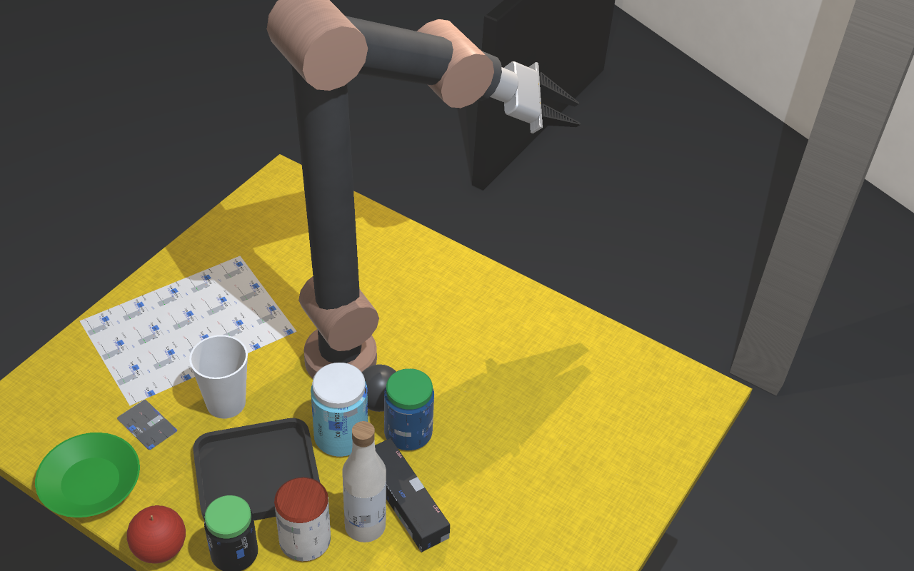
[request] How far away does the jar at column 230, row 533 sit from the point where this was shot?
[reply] about 157 cm
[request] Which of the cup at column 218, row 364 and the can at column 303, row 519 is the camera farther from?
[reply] the cup
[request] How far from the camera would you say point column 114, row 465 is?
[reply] about 176 cm
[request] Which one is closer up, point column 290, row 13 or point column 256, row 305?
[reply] point column 290, row 13
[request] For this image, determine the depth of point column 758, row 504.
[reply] about 283 cm
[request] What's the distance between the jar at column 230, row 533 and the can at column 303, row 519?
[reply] about 10 cm
